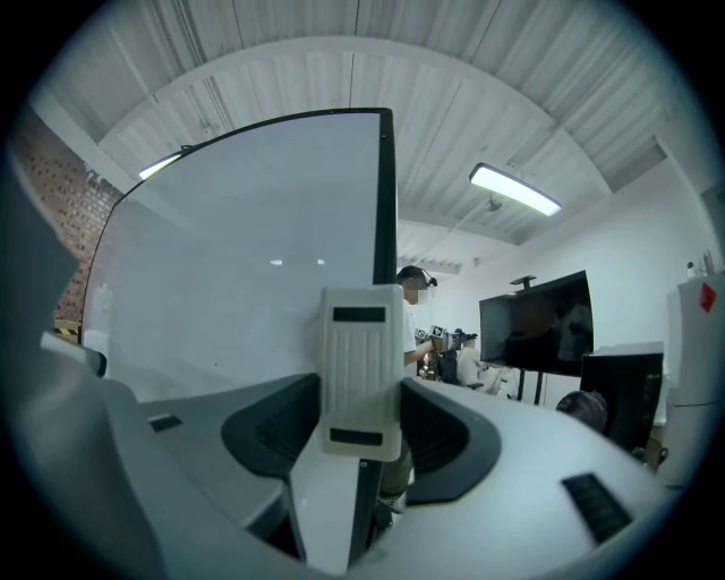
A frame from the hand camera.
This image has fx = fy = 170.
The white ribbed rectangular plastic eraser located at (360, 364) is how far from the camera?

97 millimetres.

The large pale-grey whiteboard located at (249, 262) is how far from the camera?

167 millimetres.

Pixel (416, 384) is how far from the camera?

87 millimetres.

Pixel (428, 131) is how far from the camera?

1144 millimetres.

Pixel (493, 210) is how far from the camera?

1474 millimetres.

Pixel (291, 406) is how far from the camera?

69 millimetres.

